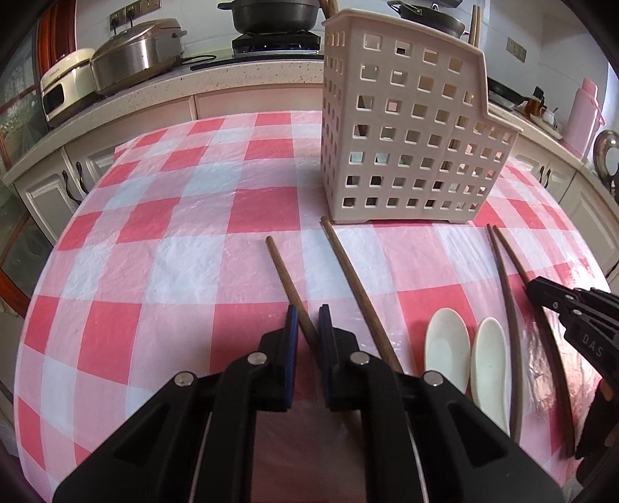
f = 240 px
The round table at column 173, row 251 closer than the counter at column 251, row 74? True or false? True
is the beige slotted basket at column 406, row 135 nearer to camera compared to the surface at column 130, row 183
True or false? True
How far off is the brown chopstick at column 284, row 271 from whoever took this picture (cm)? 15.2cm
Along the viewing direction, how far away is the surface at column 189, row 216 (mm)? 185mm
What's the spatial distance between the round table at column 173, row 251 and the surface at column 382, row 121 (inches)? 6.6in
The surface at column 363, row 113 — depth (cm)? 11.2cm
